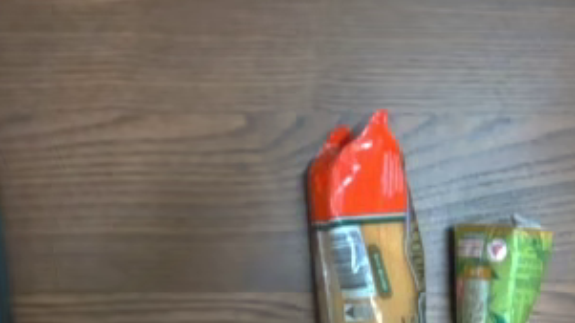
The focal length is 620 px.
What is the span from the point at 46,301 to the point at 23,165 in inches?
3.66

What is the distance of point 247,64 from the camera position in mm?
447

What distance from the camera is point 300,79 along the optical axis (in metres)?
0.444

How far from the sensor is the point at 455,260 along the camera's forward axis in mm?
401

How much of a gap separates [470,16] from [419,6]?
0.038 metres

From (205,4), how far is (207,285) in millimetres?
196

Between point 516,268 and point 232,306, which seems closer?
point 516,268

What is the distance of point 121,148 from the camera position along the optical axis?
443 mm

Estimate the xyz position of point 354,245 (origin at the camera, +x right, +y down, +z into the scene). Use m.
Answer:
(0.041, 0.051, 0.368)

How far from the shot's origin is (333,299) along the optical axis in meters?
0.380

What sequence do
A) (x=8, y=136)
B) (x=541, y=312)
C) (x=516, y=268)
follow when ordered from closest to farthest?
1. (x=516, y=268)
2. (x=541, y=312)
3. (x=8, y=136)

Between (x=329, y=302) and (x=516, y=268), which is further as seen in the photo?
(x=329, y=302)

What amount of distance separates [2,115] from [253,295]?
210 mm

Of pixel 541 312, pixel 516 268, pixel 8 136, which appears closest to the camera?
pixel 516 268

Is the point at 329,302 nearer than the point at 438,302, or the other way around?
the point at 329,302

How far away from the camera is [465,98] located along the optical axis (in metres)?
0.436

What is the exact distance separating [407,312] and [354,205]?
7.4cm

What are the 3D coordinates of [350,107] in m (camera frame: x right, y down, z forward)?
(0.046, -0.037, 0.439)

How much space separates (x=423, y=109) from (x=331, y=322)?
0.162 metres

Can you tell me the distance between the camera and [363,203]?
371mm

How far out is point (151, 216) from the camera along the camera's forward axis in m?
0.434

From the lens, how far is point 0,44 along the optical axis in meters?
0.458

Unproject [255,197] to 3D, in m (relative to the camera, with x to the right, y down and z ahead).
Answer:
(-0.021, 0.026, 0.433)
